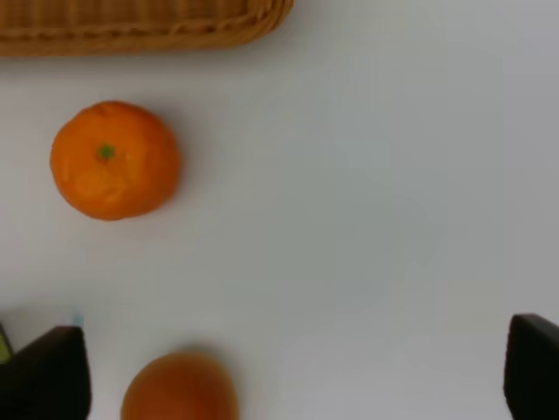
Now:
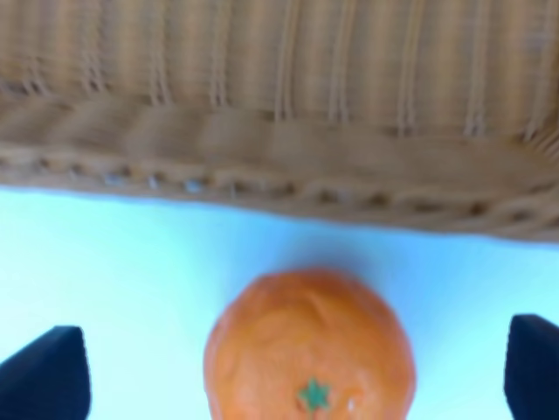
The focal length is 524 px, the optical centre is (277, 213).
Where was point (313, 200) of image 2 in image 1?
[81, 37]
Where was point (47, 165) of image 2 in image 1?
out of view
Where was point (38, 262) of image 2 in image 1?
out of view
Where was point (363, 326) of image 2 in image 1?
[134, 117]
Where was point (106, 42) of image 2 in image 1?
out of view
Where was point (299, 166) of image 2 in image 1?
[77, 28]
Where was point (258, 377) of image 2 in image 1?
[72, 147]
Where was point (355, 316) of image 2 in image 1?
[129, 112]
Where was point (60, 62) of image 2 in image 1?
out of view
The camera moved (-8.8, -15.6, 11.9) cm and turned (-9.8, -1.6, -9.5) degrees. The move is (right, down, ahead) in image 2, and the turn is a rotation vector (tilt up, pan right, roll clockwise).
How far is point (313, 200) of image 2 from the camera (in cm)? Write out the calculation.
Match in image 1: (81, 37)
Lens distortion: small
Without the rotation = (81, 37) rotated by (9.8, 1.6, 9.5) degrees = (124, -99)
Shift in y = -99 - 200 = -299 px
Pixels from centre = -99 - 213 = -312 px
Depth = (focal length * move down - pixels from centre * move ahead) / shift = (524 * (-15.6) - (-312) * 11.9) / (-299) = (-8174.4 - (-3712.8)) / (-299) = -4461.6 / (-299) = 14.9 cm
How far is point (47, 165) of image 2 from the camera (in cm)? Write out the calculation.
Match in image 1: out of view, so can't triangulate
Depth ~ 15.6 cm
